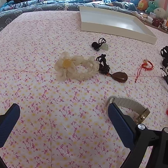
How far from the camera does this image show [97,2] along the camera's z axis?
113.1 centimetres

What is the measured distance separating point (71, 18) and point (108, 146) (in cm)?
47.0

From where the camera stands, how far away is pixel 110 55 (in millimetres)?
270

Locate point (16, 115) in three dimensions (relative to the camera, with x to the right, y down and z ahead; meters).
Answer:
(-0.067, 0.034, 0.091)

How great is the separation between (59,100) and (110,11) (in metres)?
0.53

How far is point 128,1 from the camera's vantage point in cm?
135.4

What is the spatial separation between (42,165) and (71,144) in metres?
0.05

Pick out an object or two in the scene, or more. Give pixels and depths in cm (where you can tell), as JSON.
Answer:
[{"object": "white tray", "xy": [115, 25]}, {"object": "watch", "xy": [129, 106], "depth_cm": 18.4}]

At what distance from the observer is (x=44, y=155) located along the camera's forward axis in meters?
0.12

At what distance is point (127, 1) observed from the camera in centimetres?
139.6

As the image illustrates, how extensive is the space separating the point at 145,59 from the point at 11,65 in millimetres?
369

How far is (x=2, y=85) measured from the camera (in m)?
0.17

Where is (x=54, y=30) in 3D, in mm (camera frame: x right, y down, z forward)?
(-93, -178, 319)

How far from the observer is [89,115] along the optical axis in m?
0.17

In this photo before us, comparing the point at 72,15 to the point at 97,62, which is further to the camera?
the point at 72,15

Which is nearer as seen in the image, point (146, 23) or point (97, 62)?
point (97, 62)

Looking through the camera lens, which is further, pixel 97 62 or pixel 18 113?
pixel 97 62

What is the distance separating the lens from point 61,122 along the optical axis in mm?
158
